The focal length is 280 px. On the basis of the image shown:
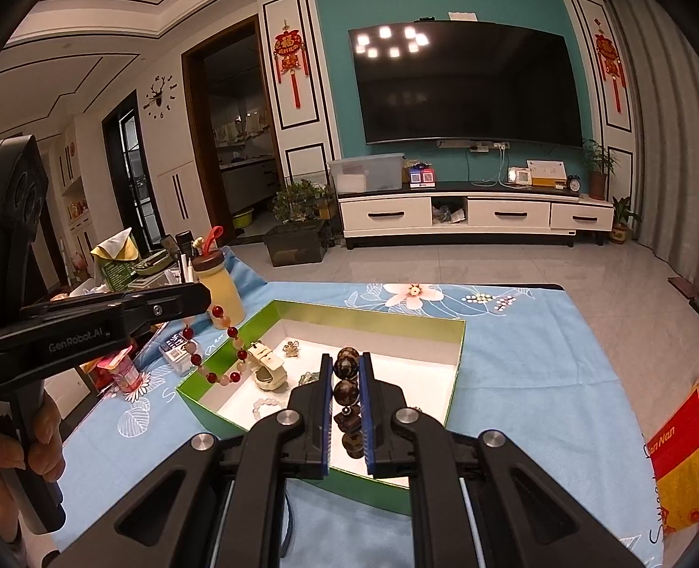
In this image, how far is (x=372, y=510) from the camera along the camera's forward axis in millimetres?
192

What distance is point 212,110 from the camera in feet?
10.701

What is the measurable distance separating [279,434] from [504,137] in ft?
7.105

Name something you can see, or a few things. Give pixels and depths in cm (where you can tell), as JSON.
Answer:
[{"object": "pale bead string", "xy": [265, 407]}, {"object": "yellow bottle", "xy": [217, 285], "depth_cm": 47.2}, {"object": "cream watch", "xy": [268, 366], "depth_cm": 31.1}, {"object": "small gold trinket", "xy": [293, 348], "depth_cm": 40.1}, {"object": "green box", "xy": [455, 354]}, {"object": "brown bead bracelet", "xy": [345, 391]}]

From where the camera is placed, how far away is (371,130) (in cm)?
180.6

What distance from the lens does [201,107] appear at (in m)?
2.088

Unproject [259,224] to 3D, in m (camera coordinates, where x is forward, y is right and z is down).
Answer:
(3.222, -1.075, -0.721)

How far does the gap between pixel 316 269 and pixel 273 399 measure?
4.951ft

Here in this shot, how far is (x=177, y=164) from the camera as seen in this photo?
7.541ft

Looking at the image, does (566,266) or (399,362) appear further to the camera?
(566,266)

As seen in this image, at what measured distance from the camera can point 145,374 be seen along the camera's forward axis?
0.394 meters

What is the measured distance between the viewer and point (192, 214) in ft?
8.365

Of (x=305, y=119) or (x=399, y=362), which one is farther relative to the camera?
(x=305, y=119)

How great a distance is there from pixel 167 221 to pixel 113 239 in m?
2.672

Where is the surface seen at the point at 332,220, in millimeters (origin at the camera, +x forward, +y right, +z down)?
(2081, -127, -472)

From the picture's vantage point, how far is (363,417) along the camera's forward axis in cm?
8.5

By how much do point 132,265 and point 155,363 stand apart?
347 mm

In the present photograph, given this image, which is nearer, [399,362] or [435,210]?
[399,362]
